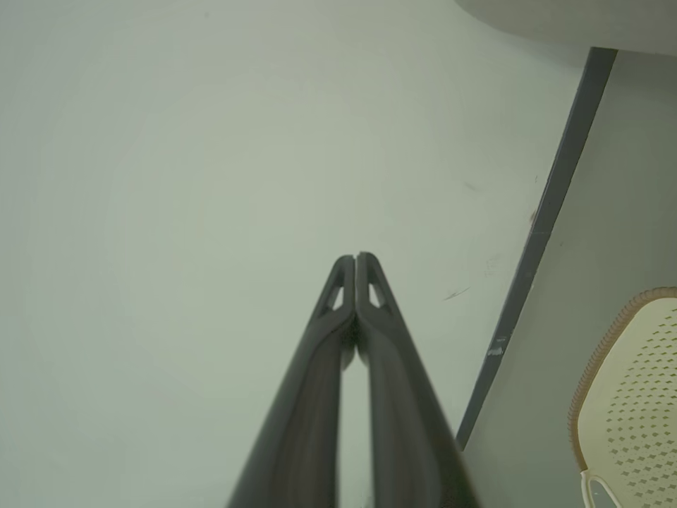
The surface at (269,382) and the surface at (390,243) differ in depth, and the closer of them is the surface at (390,243).
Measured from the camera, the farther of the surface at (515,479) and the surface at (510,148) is the surface at (515,479).
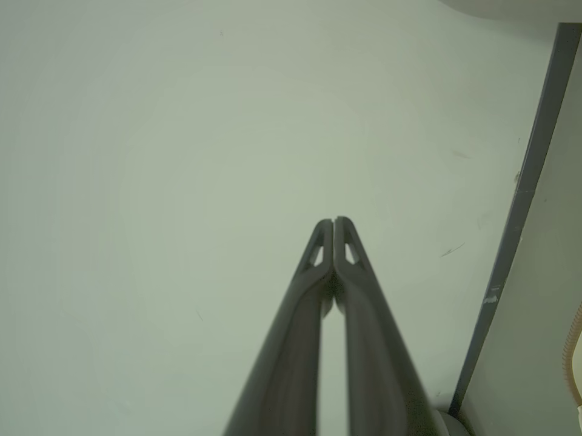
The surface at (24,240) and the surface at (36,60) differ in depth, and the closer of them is the surface at (36,60).
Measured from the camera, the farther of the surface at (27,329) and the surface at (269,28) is the surface at (27,329).
